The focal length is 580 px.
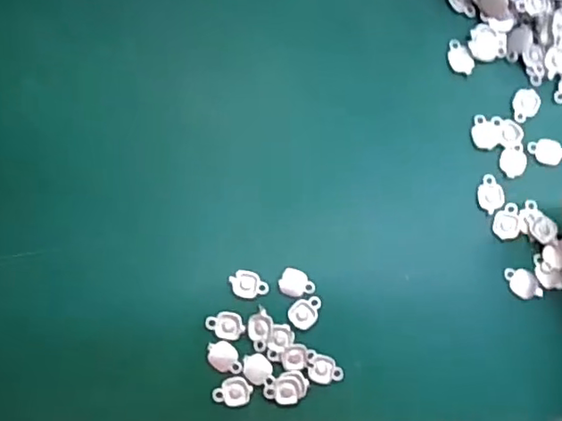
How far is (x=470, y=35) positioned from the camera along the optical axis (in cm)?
23.2

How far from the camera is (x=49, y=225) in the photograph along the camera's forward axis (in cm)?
32.3

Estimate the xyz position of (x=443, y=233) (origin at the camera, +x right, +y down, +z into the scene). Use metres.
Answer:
(0.062, 0.009, 0.224)

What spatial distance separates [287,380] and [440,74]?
0.437 ft

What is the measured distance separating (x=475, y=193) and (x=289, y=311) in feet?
0.28

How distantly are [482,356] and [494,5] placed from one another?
13.5 cm

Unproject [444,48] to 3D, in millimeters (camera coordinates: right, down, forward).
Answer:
(65, -65, 233)

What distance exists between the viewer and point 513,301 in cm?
22.1

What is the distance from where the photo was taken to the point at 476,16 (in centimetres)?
23.4

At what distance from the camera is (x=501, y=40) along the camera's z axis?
0.759 feet

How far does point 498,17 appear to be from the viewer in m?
0.23

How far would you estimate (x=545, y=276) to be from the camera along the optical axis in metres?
0.22

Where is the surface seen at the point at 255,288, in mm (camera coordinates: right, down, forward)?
(-9, 29, 217)

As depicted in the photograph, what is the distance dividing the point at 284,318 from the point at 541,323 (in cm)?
9.7

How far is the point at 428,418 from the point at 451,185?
0.09 meters

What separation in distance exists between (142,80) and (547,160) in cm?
17.5

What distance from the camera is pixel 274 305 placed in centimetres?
21.7

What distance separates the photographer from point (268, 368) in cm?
21.3
